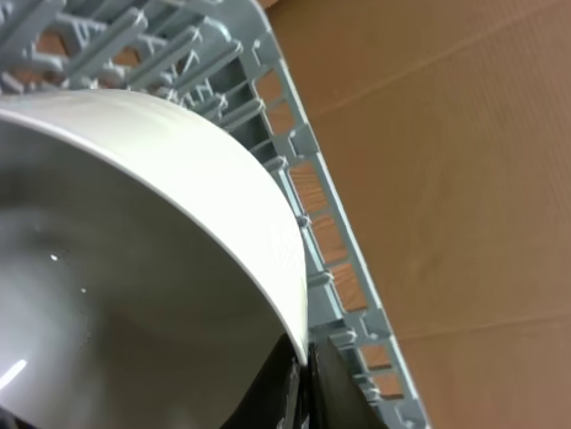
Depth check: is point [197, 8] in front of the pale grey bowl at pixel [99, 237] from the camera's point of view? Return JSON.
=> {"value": false}
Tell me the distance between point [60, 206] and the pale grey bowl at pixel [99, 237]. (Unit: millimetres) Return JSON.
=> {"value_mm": 19}
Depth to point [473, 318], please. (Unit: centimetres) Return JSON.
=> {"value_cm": 54.0}
